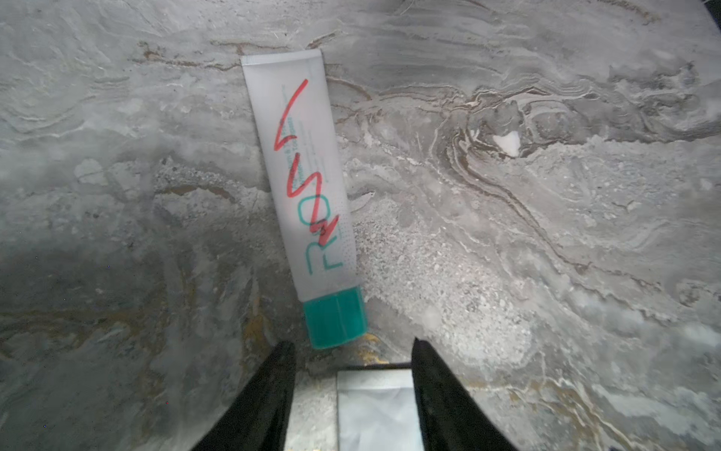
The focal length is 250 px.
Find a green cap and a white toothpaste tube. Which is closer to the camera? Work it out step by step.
Green cap: at (336, 323), depth ≈ 12.5 cm
White toothpaste tube: at (284, 77), depth ≈ 15.7 cm
Comparison: 12.5 < 15.7
Closer: green cap
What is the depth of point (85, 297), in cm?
11.8
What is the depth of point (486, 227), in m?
0.159
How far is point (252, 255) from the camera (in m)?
0.133
